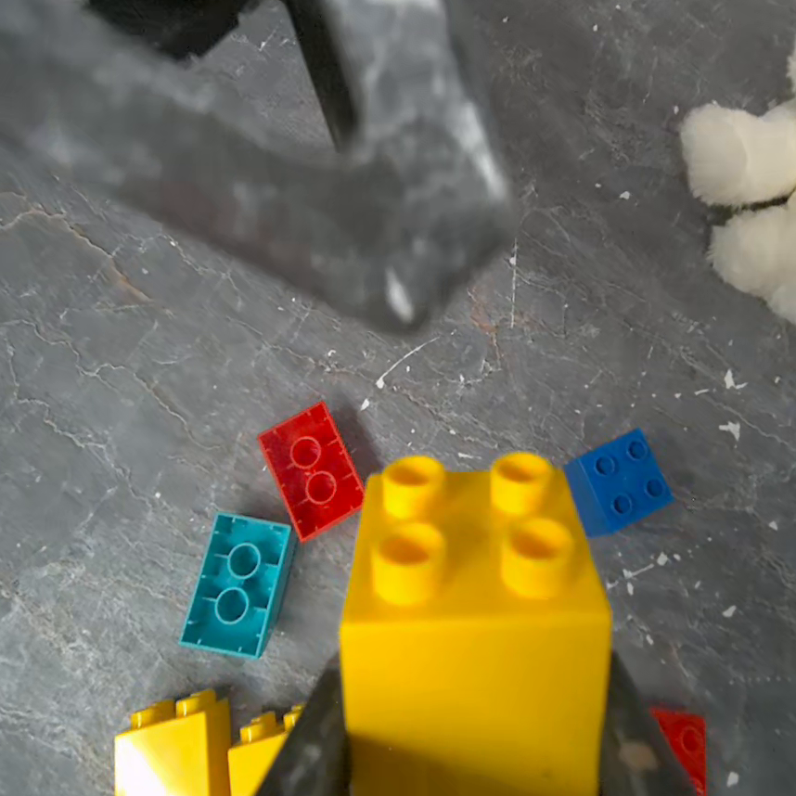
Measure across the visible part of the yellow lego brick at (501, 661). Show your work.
Real span ≈ 3.0 cm
Endpoints: (341, 667), (608, 658)
Span in pixels = sqrt((608 - 341)^2 + (667 - 658)^2) = 267 px
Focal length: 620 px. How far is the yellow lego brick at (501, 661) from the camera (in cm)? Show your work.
Depth = focal length * real span / span in pixels = 620 * 3.0 / 267 = 7.0 cm
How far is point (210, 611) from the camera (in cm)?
24.9
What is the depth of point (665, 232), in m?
0.35
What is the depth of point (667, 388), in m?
0.32
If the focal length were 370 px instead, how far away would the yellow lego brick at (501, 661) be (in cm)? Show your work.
Depth = focal length * real span / span in pixels = 370 * 3.0 / 267 = 4.2 cm
